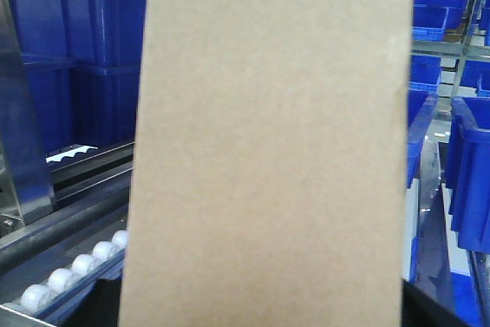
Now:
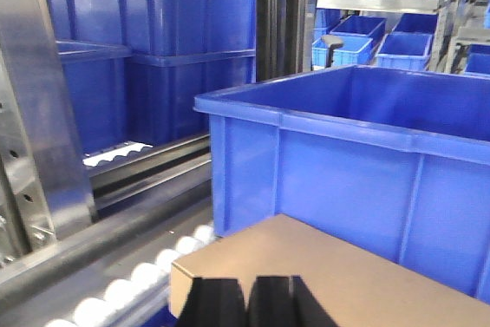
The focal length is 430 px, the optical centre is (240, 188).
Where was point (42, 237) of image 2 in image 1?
[11, 223]
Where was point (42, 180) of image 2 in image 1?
[13, 173]
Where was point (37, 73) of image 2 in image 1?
[8, 83]
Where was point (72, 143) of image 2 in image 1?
[36, 142]
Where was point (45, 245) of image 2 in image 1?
[13, 229]
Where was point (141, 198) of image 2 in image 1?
[94, 190]
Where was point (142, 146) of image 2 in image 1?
[87, 148]
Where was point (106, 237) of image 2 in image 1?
[67, 221]
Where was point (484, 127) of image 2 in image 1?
hidden
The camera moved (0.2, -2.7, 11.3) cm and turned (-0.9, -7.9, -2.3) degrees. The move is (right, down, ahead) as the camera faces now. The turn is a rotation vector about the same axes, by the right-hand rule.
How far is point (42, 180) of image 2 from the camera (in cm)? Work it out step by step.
In image 1: (13, 173)
Lens distortion: small
With the camera's turn undone = (13, 173) rotated by (0.9, 7.9, 2.3) degrees = (85, 160)
Parallax in x = 85 - 42 = 43 px
Pixels from centre = 85 - 240 = -155 px
Depth = (focal length * move right - pixels from centre * move ahead) / parallax = (430 * 0.2 - (-155) * 11.3) / 43 = (86 - (-1751.5)) / 43 = 1837.5 / 43 = 42.7 cm
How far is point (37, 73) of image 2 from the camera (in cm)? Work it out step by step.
In image 1: (8, 83)
Lens distortion: small
With the camera's turn undone = (8, 83) rotated by (0.9, 7.9, 2.3) degrees = (83, 75)
Parallax in x = 83 - 37 = 46 px
Pixels from centre = 83 - 240 = -157 px
Depth = (focal length * move right - pixels from centre * move ahead) / parallax = (430 * 0.2 - (-157) * 11.3) / 46 = (86 - (-1774.1)) / 46 = 1860.1 / 46 = 40.4 cm
